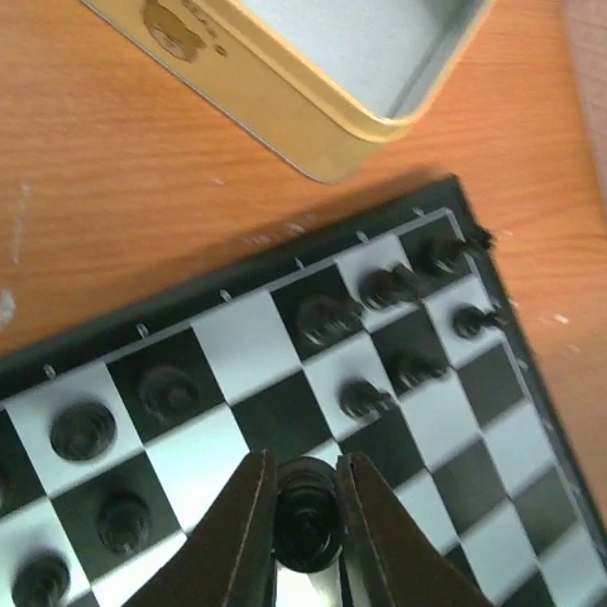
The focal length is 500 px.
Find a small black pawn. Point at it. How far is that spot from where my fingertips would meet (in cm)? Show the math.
Where the fingertips would meet: pixel (307, 486), depth ≈ 9.5 cm
Small black pawn: pixel (362, 398), depth ≈ 18.4 cm
Ahead = object depth - fingertip depth = 18.4 - 9.5 = 8.9 cm
Right of the fingertips ≈ 2.2 cm
Down from the fingertips ≈ 0.0 cm
Total distance = √(ahead² + right² + down²) = √(8.9² + 2.2² + 0.0²) = 9.2 cm
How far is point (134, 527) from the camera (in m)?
0.16
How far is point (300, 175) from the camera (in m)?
0.22
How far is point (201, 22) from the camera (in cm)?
16.8
